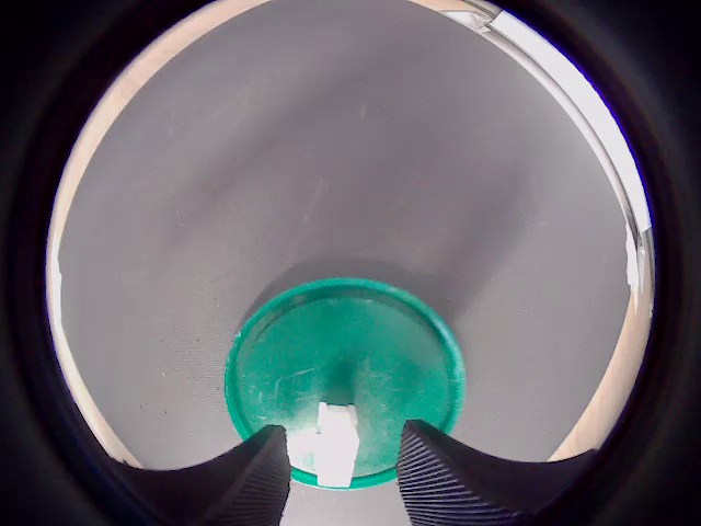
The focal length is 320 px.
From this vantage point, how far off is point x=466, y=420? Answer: Approximately 105 millimeters.
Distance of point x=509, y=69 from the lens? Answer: I'd estimate 115 millimeters.
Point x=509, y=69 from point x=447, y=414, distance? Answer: About 198 millimeters, straight-line.
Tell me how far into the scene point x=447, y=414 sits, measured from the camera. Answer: About 102 millimeters.
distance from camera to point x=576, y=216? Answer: Close to 113 millimeters.
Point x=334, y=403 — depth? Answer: It's 100 millimeters away.
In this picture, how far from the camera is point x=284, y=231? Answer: The camera is 102 millimeters from point x=284, y=231.
